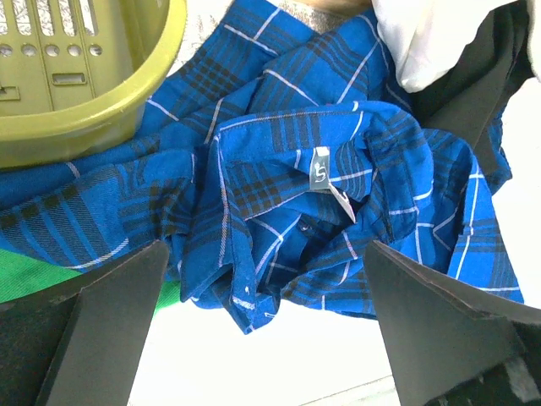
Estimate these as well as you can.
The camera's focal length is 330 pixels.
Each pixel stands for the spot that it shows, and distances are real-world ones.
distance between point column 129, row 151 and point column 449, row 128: 29 cm
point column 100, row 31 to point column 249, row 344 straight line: 32 cm
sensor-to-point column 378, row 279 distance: 13 cm
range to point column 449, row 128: 32 cm
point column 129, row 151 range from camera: 23 cm
